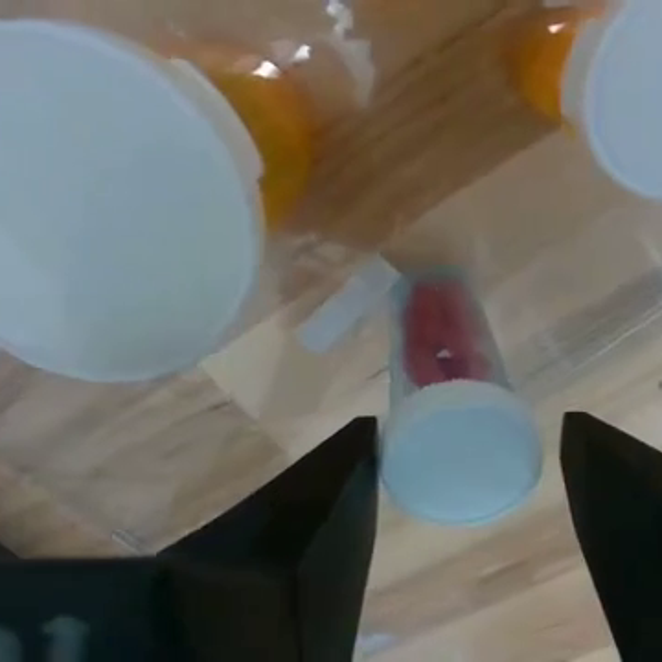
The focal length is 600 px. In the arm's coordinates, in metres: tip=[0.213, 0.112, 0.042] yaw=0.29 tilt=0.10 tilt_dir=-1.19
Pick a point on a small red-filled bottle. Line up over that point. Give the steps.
Small red-filled bottle: at (447, 403)
Where the gripper would land: (466, 440)
Gap right in the image ≈ -0.005 m
Gap up in the image ≈ 0.016 m
Image right, in the arm's axes = (cos(yaw), sin(yaw)) = (cos(0.29), sin(0.29)) = (0.958, 0.286)
Image up, in the arm's axes = (-sin(yaw), cos(yaw)) = (-0.286, 0.958)
Move = gap right × image right + gap up × image up = -0.005 × (0.958, 0.286) + 0.016 × (-0.286, 0.958) = (-0.009, 0.014) m
Goal = tip + move = (0.213, 0.112) + (-0.009, 0.014) = (0.204, 0.126) m
Distance to move = √((-0.009)² + 0.014²) = 0.017 m
Lined up before moving (within 0.02 m)? 0.017 < 0.02, so yes
